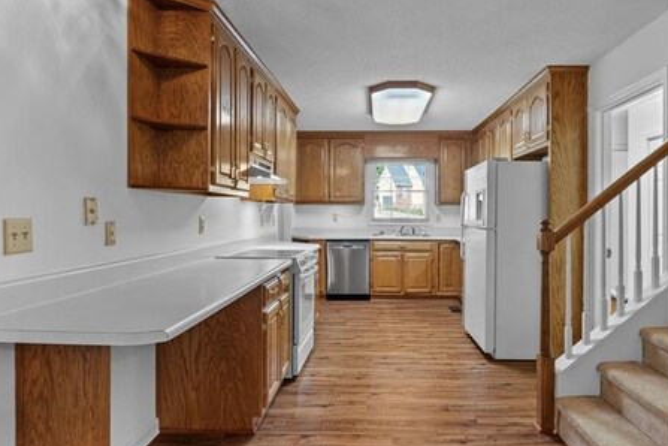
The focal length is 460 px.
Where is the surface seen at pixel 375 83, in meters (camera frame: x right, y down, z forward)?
(0.38, -1.22, 3.94)

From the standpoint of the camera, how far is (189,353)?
2612 millimetres

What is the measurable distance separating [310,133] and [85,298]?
4951mm

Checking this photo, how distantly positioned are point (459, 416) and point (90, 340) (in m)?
2.11

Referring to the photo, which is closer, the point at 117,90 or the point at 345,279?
the point at 117,90

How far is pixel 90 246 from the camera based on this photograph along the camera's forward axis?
6.76ft

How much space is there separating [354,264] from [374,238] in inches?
17.2

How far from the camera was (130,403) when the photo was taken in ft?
7.77

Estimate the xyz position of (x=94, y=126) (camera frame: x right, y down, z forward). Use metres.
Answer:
(-1.04, -0.43, 2.10)

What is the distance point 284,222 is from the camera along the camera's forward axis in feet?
19.4

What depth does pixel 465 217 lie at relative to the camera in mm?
4487

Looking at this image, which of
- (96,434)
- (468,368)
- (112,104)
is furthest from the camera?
(468,368)

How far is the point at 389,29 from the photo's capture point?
9.05 feet

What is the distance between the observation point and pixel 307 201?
22.0ft

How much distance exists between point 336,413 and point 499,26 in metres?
2.53

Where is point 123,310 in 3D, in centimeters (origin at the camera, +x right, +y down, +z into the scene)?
(-71, 30, 166)

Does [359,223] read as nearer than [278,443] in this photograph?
No

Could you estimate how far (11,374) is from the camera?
166 centimetres

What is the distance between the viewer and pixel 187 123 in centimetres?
254

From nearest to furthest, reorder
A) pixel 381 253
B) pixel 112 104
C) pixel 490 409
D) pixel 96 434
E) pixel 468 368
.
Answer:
pixel 96 434 → pixel 112 104 → pixel 490 409 → pixel 468 368 → pixel 381 253

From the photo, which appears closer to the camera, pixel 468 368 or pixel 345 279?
pixel 468 368

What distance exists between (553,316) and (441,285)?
2549 millimetres

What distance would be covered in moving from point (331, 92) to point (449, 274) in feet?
10.3
